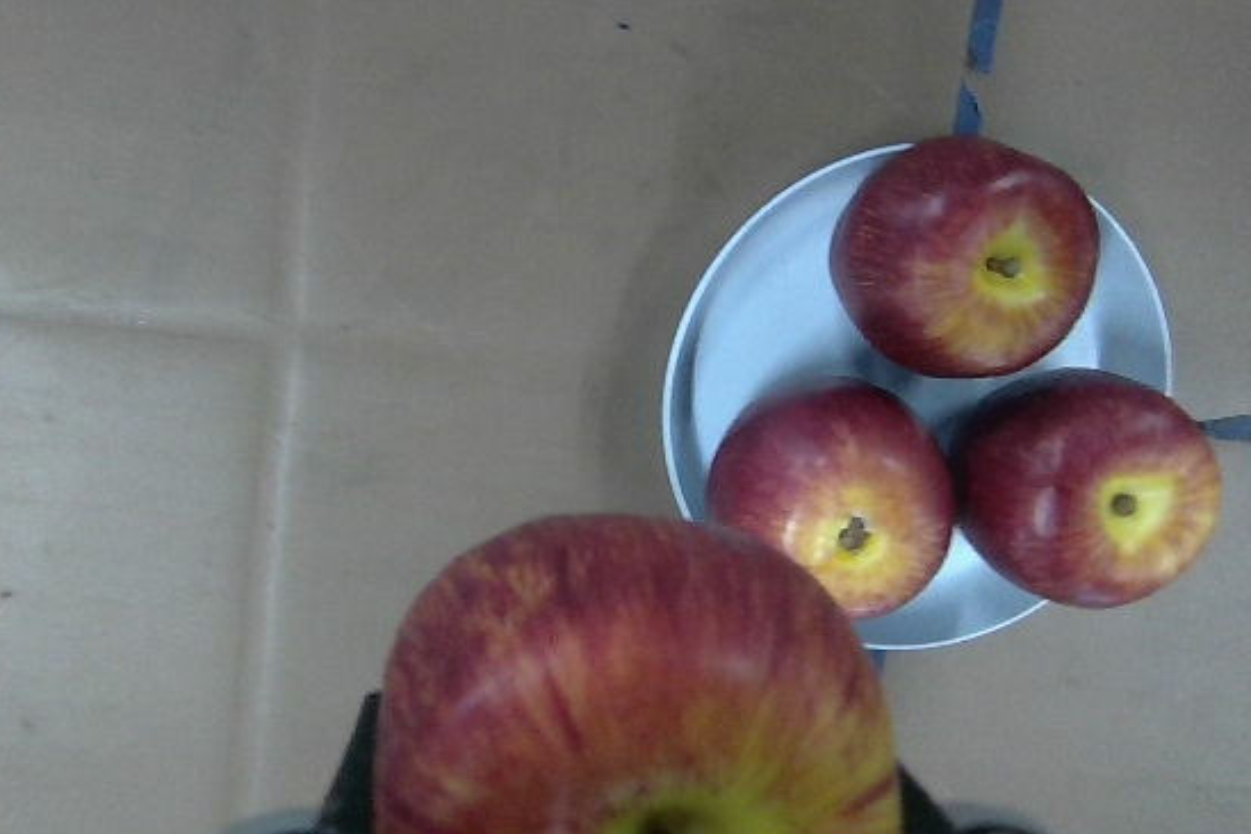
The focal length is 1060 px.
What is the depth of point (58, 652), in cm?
39.4
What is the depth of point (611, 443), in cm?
39.1
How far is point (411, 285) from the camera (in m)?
0.377
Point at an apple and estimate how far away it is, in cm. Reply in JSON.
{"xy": [636, 709], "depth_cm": 11.2}
